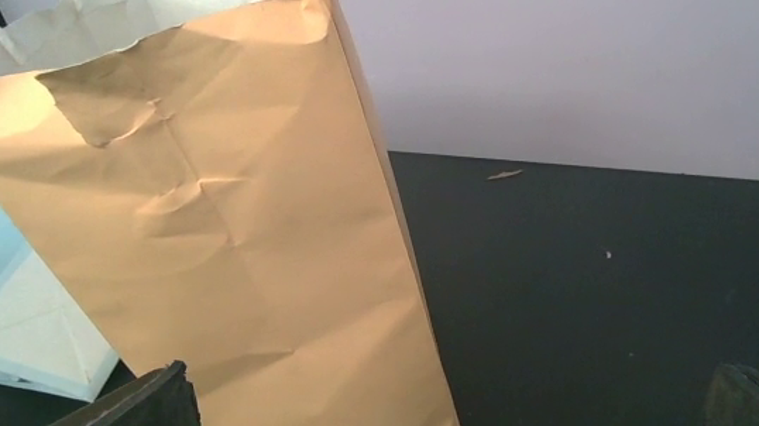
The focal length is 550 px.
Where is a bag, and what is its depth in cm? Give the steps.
Position in the image: (188, 154)
Edges: (44, 259), (390, 178)
Size in the image = sqrt((390 - 44)**2 + (259 - 178)**2) = 355 px
True size ~ 11.1 cm
Distance from the camera = focal length * true size / size in the image = 550 * 11.1 / 355 = 17.2 cm
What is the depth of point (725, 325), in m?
0.404
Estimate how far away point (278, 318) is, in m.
0.204
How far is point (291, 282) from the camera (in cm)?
19.7
